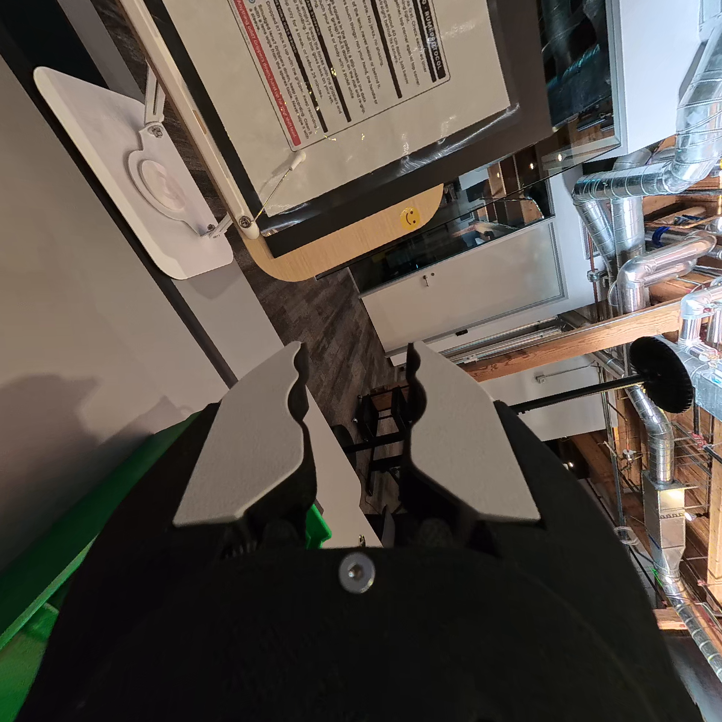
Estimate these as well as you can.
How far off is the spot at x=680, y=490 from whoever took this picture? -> Roughly 3.54m.
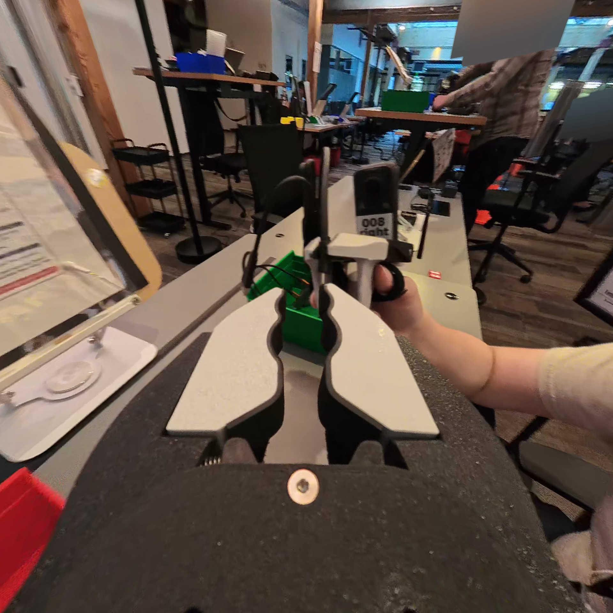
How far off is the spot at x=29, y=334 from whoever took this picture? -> Roughly 0.31m.
